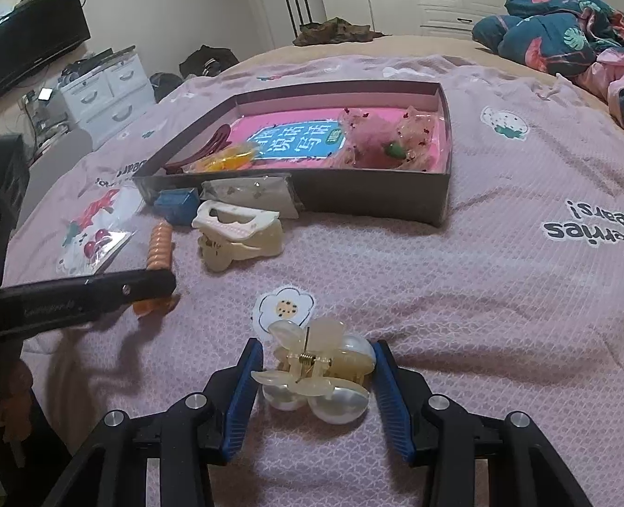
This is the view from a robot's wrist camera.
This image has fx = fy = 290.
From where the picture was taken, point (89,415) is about 12 cm away.
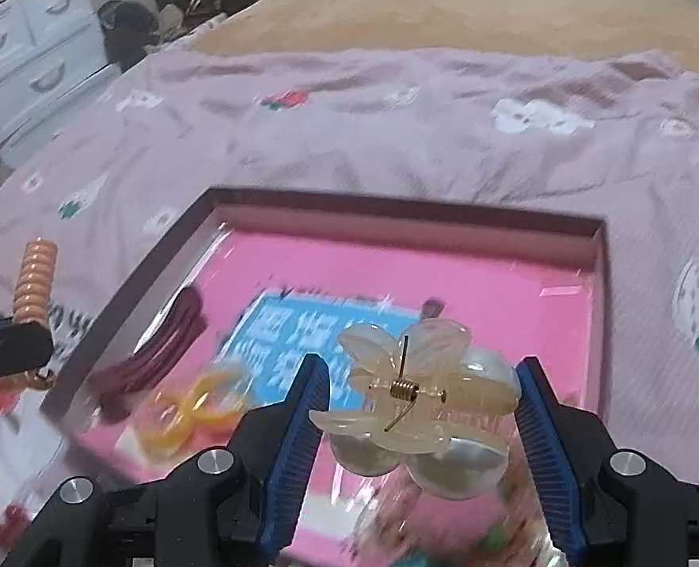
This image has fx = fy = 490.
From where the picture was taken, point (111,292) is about 37 cm away.
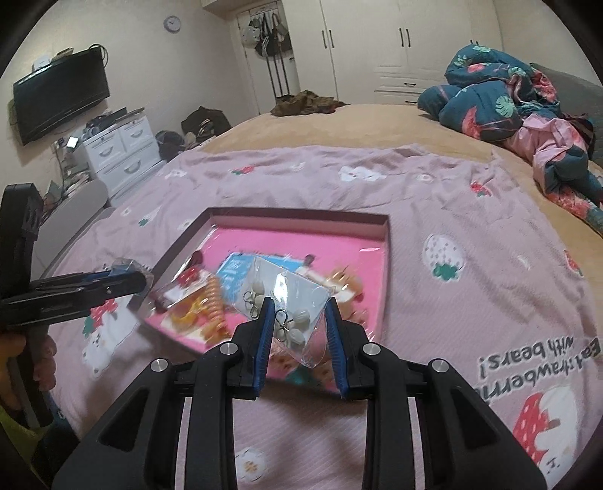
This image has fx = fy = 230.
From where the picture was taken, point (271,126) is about 103 cm away.
